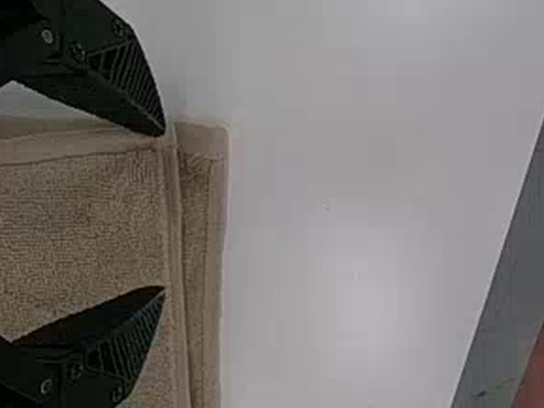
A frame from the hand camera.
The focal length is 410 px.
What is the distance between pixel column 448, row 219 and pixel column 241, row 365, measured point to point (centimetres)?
18.8 cm
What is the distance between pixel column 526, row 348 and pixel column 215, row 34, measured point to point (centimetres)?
230.1 cm
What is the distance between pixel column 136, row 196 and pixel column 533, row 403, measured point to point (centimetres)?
274.0 cm
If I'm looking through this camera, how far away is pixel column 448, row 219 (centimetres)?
30.3 cm
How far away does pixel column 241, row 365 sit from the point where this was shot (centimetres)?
28.5 cm
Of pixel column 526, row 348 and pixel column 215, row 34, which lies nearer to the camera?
pixel column 215, row 34
